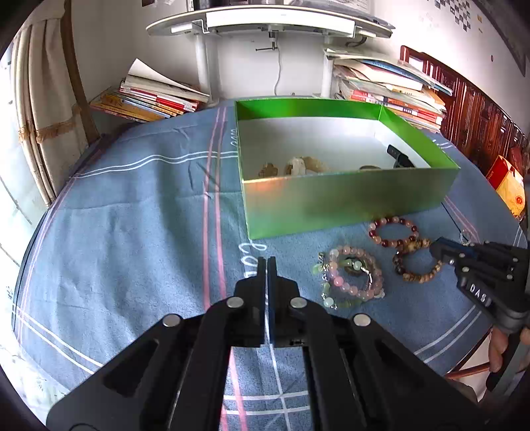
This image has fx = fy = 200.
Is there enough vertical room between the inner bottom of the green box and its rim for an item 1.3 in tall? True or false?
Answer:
True
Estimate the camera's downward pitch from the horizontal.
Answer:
49 degrees
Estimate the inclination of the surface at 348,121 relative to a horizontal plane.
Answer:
84 degrees
